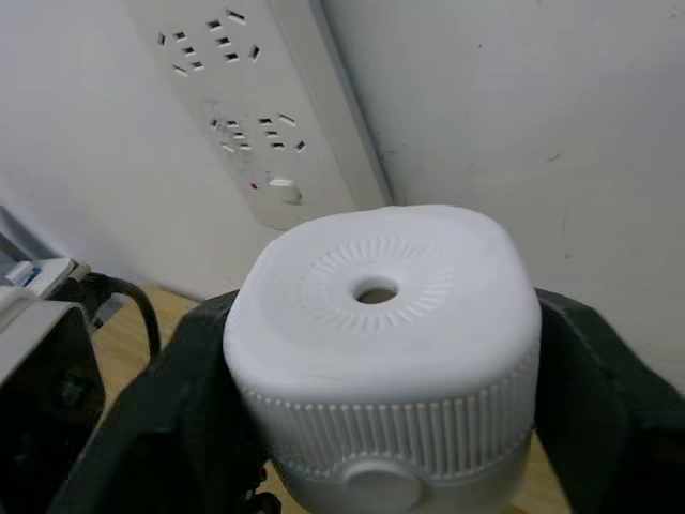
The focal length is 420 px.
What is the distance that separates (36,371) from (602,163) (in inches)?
7.59

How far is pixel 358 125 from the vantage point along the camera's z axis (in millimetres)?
181

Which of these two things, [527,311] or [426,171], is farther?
[426,171]

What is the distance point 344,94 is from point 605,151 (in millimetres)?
103

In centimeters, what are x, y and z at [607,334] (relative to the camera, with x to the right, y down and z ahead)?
(4.3, 1.3, 6.7)

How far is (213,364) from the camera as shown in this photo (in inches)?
2.66

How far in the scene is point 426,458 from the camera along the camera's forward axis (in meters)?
0.063

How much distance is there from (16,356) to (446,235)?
9.6 centimetres

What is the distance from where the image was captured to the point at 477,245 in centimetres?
8.2

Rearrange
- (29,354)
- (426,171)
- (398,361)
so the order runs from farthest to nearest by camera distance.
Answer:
(426,171) → (29,354) → (398,361)

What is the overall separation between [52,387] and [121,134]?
11.23 inches

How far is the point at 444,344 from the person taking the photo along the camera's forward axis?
0.203 feet

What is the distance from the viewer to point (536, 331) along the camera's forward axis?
6.6 centimetres

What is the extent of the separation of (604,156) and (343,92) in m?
0.105

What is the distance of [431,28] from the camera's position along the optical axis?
0.509 ft

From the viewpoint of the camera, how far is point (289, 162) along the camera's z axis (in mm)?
197

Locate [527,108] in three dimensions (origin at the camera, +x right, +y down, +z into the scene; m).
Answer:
(0.071, -0.056, 0.160)

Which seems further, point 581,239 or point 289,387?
point 581,239

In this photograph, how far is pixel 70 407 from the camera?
0.102 meters

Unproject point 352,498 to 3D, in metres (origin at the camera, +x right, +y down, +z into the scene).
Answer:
(0.002, 0.041, 0.070)

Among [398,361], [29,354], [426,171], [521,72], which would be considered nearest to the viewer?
[398,361]

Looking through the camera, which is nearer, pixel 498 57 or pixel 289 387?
pixel 289 387

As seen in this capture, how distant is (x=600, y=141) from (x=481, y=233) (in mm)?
106
